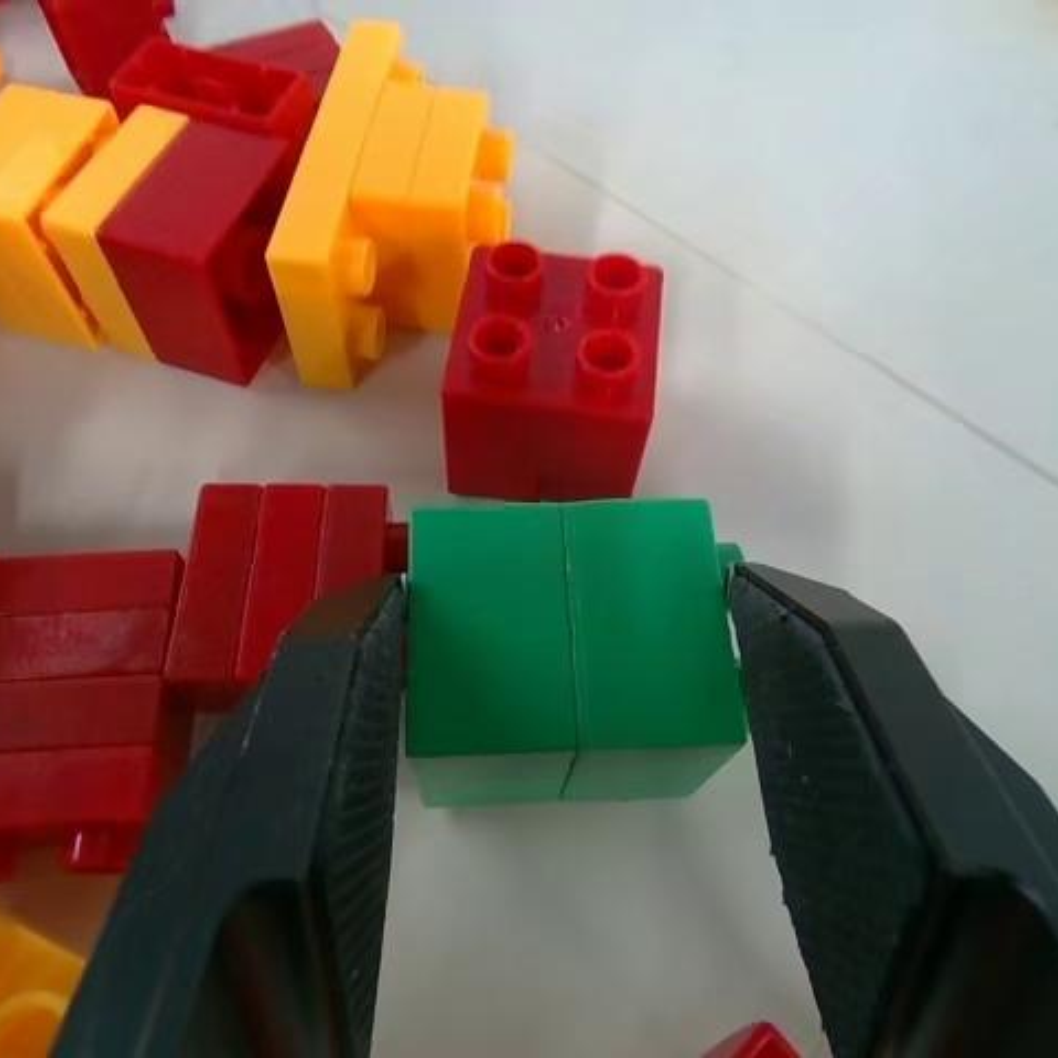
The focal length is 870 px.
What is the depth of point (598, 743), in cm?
9.5
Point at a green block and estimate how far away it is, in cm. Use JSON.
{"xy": [492, 737], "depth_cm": 9.5}
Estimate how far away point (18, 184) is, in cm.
13.8
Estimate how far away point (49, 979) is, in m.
0.087
